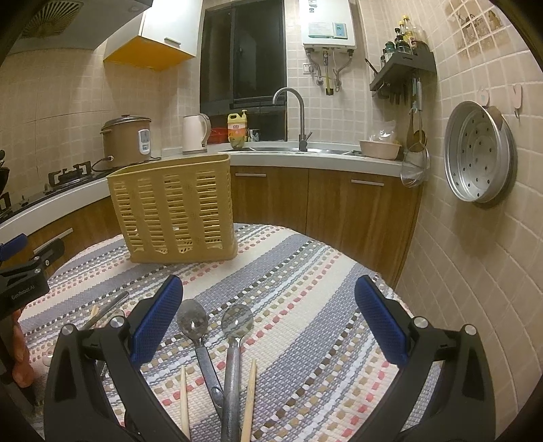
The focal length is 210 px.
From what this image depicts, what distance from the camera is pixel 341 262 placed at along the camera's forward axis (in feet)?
0.969

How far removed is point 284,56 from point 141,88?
1017 millimetres

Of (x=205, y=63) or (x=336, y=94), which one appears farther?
(x=205, y=63)

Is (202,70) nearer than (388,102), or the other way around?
(388,102)

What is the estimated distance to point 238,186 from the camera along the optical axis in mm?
933

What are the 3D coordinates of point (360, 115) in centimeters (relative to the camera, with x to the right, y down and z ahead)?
(58.8, -70.0, 115.7)

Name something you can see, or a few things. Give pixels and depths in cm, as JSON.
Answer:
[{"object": "striped woven mat", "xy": [305, 292], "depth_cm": 24.6}, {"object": "chopstick", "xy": [250, 391], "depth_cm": 12.9}]

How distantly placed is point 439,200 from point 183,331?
2.711 ft

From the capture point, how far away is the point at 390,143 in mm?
819

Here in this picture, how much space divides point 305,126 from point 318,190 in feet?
2.211

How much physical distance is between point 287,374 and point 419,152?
2.764 feet

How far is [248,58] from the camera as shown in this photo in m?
1.231

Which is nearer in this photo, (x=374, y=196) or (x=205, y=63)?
(x=374, y=196)

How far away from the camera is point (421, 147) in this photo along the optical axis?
60.3 centimetres

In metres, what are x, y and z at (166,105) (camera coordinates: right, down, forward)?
(-0.759, -0.839, 1.203)

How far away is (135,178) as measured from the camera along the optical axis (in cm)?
23.4

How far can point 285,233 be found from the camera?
38.3 cm

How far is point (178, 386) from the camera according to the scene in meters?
0.127
